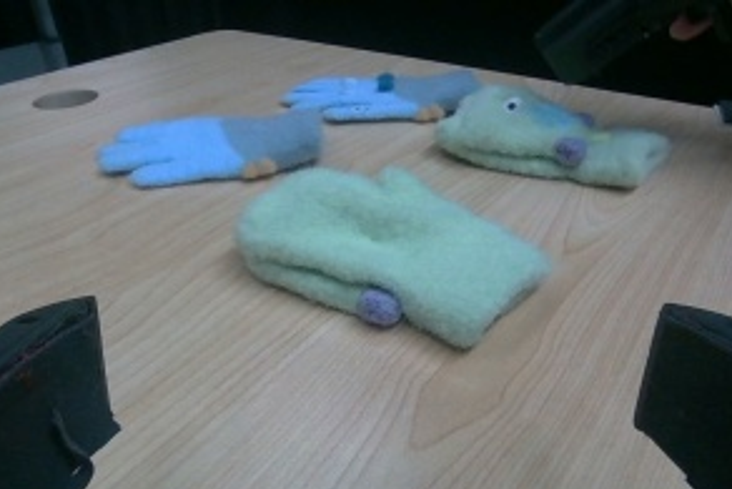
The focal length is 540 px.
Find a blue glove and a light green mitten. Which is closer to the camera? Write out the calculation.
Blue glove: at (194, 149), depth ~ 31.1 cm
Light green mitten: at (359, 241), depth ~ 20.7 cm
Comparison: 20.7 < 31.1
Closer to the camera: light green mitten
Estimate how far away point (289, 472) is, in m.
0.15
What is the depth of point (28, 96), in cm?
43.8
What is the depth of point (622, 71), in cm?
43.8
